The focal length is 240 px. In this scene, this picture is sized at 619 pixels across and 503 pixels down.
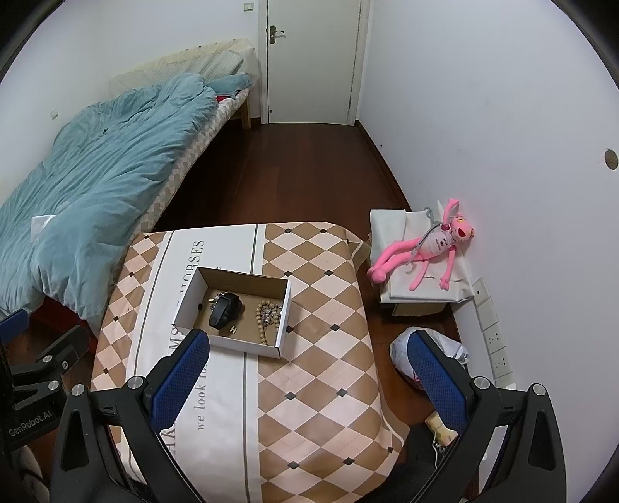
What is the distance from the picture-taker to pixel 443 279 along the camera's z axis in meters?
0.74

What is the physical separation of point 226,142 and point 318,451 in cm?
214.2

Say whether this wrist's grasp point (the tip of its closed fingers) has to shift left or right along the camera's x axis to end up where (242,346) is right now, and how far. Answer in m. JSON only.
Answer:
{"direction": "left", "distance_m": 0.103}

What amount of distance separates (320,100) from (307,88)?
0.18 meters

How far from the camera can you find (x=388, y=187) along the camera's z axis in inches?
58.14

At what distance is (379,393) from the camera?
358 millimetres

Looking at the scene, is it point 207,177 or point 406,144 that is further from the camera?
point 207,177

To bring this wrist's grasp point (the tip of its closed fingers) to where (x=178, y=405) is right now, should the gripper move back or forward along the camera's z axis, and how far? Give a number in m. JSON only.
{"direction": "back", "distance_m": 0.057}

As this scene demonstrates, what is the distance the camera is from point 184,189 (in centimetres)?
137.1

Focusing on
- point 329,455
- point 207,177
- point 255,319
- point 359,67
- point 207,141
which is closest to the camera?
point 329,455

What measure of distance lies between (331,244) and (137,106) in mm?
1769

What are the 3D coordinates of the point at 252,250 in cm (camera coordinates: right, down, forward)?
(-12.1, -2.7, 51.7)

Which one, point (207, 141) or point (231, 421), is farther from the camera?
point (207, 141)

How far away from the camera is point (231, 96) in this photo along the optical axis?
130.4 centimetres

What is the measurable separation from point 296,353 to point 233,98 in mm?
1670

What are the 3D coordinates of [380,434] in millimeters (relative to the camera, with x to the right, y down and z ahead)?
(117, 277, 300)

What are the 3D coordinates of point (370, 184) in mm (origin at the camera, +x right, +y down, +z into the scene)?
(416, -521, 1480)

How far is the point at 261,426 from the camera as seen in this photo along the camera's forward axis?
306 millimetres

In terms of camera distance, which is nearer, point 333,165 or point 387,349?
point 387,349

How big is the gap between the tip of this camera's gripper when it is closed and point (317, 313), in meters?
0.31

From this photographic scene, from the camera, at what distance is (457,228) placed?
0.69m

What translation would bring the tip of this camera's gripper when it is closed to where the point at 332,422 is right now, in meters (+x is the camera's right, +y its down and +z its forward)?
(0.039, 0.212, 0.182)

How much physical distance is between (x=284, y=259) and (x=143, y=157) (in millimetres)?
590

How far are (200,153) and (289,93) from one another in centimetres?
142.1

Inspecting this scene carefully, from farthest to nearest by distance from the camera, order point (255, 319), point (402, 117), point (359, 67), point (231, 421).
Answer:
point (359, 67) → point (402, 117) → point (255, 319) → point (231, 421)

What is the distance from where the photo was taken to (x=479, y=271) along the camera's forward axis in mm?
671

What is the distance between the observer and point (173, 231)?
0.55 metres
